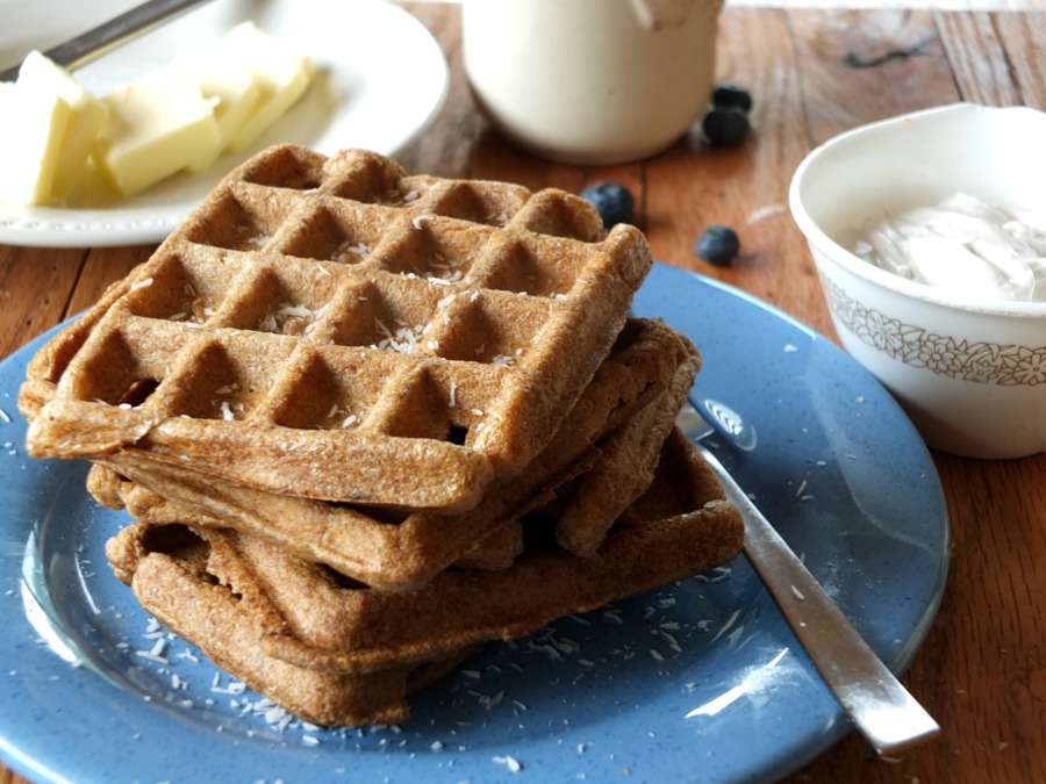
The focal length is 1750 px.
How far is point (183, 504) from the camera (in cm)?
29.8
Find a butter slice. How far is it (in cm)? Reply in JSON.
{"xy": [76, 124], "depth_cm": 43.4}
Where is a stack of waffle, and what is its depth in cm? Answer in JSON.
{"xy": [379, 425], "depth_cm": 28.5}
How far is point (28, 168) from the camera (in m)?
0.427
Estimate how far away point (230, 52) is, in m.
0.492
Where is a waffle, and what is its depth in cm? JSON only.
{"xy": [451, 597], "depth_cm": 29.2}
